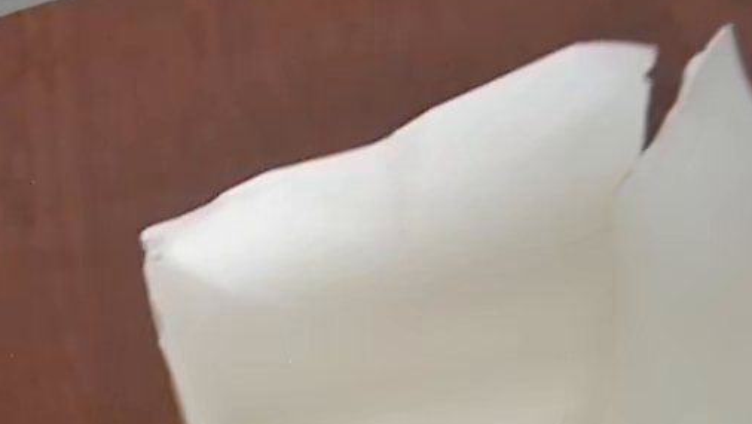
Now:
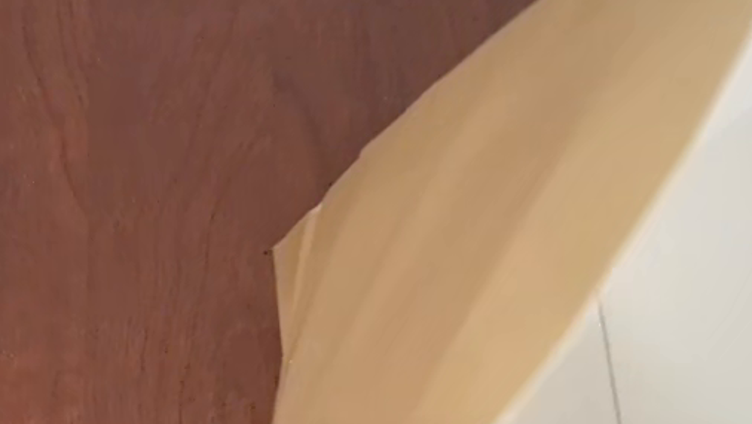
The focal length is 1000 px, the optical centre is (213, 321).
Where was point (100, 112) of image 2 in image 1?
[104, 360]
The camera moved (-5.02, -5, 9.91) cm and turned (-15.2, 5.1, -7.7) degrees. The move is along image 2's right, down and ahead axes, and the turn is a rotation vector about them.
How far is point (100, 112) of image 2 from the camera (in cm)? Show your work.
Match in image 1: (104, 360)
Lens distortion: small, but non-square pixels can throw off triangulation
Estimated depth ≈ 40.5 cm
